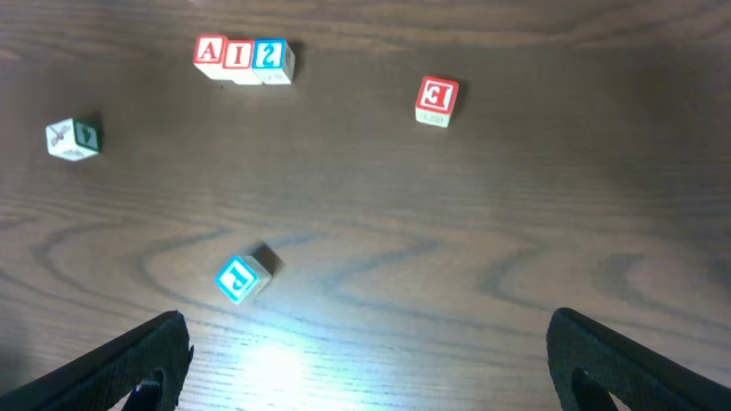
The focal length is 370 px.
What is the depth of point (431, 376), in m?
0.305
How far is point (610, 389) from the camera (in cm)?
6.7
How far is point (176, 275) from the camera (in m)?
0.352
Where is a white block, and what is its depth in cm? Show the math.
Position in the image: (272, 51)
Endpoints: (274, 39), (274, 83)
Apparent span = 83 - 39 = 44 px
Actual span ≈ 4.0 cm
Distance from the camera = focal length × actual span / apparent span = 370 × 4.0 / 44 = 33.6 cm
